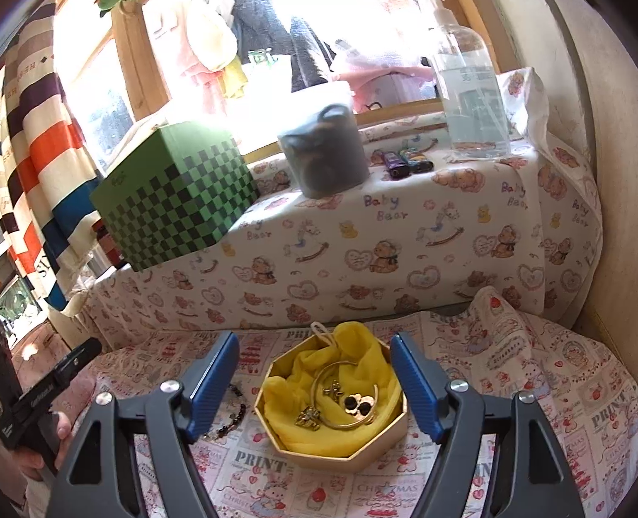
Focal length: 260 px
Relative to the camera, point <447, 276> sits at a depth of 239 mm.
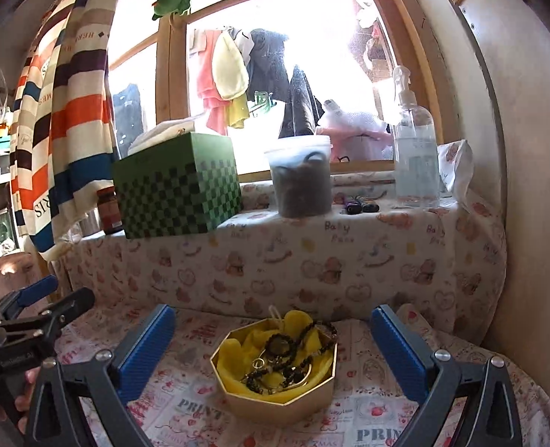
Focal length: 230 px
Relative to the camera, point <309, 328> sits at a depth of 221 mm.
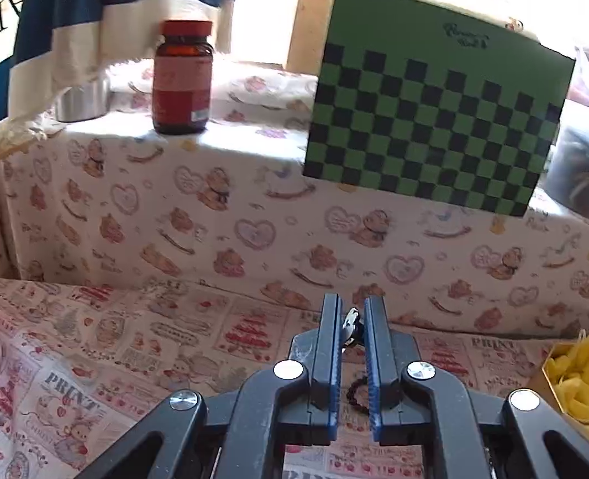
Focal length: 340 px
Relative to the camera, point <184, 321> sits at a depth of 284 mm.
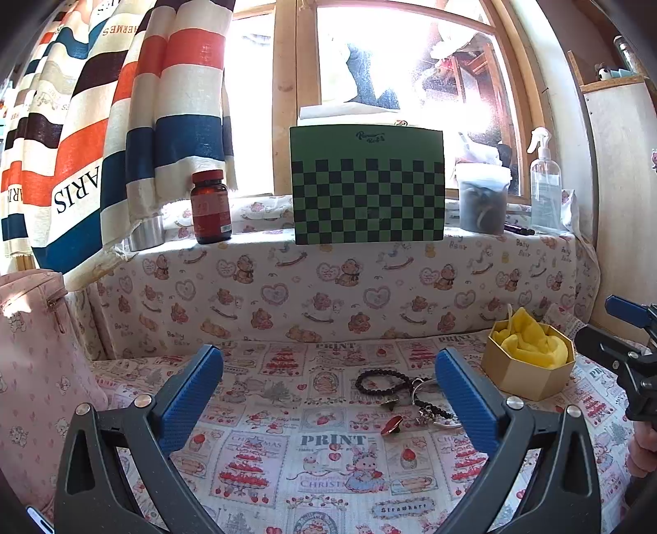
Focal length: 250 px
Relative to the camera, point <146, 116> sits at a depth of 199 mm.
